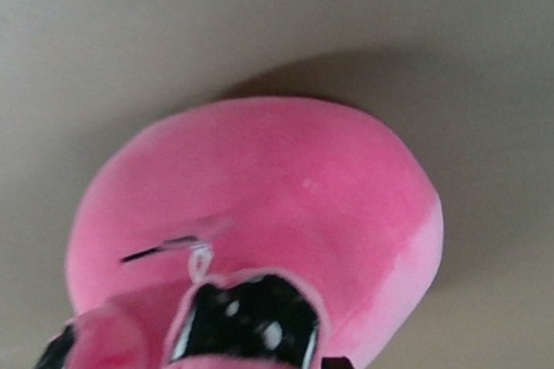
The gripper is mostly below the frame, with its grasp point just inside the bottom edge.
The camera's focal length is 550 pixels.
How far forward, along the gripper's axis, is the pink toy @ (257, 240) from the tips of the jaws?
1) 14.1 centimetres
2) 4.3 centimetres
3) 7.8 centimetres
2) 4.3 centimetres
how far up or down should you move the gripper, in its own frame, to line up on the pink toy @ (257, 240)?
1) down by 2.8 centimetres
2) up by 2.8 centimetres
2) up by 2.8 centimetres
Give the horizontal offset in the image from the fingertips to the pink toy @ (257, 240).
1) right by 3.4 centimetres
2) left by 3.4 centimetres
1) right by 3.4 centimetres
